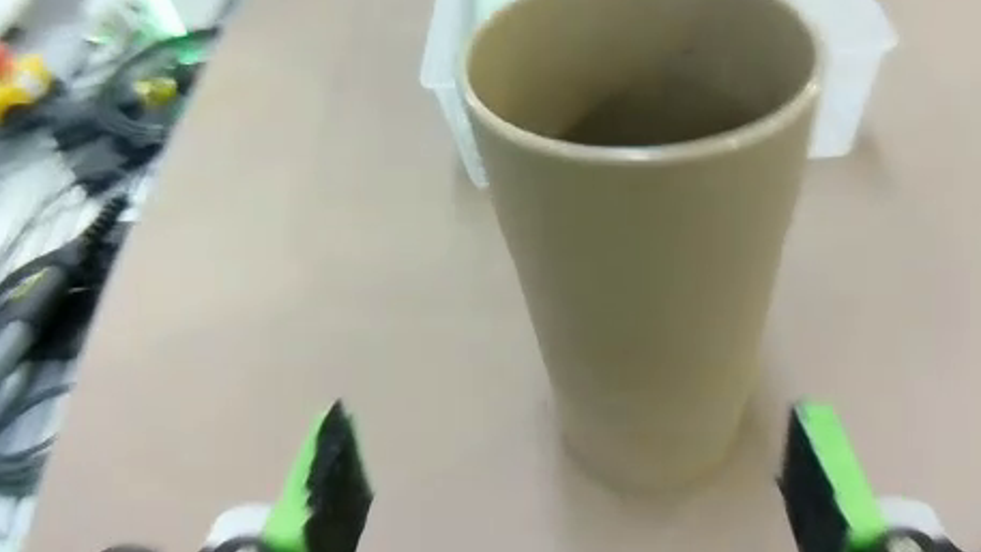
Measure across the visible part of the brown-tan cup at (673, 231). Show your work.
True span ≈ 7.0 cm
Opposite edges: (493, 200), (779, 250)
Span in pixels = √((779 - 493)² + (250 - 200)²) = 290 px
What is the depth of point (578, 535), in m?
0.247
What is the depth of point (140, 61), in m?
0.778
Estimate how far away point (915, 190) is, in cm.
35.6
